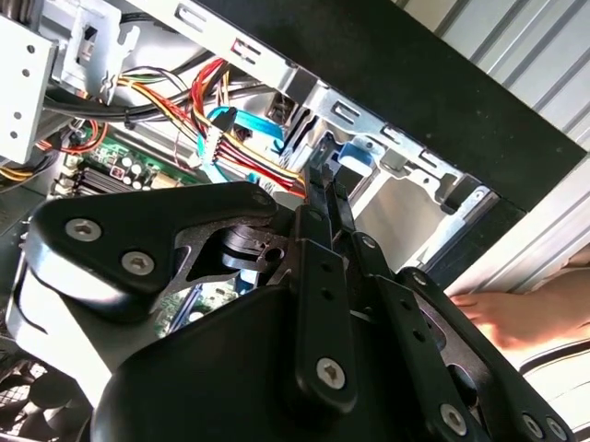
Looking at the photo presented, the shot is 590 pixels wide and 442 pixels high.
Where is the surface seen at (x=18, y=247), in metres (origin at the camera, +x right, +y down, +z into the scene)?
(-0.256, 0.026, 0.336)

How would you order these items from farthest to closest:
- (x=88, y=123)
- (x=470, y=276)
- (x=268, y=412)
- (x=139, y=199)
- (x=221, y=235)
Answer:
(x=470, y=276), (x=88, y=123), (x=221, y=235), (x=139, y=199), (x=268, y=412)

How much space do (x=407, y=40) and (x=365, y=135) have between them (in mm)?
44

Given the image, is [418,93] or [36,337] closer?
[36,337]

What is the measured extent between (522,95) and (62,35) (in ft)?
1.244

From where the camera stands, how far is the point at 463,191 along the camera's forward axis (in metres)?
0.174

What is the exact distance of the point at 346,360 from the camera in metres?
0.069

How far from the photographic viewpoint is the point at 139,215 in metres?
0.084

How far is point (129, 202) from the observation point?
0.085m

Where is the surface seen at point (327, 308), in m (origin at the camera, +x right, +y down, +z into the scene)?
(0.007, 0.019, 0.079)

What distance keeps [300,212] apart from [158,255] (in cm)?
5.4

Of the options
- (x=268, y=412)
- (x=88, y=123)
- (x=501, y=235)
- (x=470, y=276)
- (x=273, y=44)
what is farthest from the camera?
(x=470, y=276)

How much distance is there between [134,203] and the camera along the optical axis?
3.37 inches

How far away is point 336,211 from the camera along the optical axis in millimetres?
145

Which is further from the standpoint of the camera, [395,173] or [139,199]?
[395,173]

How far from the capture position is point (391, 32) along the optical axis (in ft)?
0.432

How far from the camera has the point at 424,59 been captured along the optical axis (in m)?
0.137

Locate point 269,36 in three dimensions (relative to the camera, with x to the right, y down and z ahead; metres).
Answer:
(-0.009, -0.066, 0.131)

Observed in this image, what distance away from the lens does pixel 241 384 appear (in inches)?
2.49

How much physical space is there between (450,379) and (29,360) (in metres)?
0.418

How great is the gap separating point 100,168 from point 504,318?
447 millimetres

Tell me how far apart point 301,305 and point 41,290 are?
52 millimetres

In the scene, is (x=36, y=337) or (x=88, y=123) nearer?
(x=36, y=337)
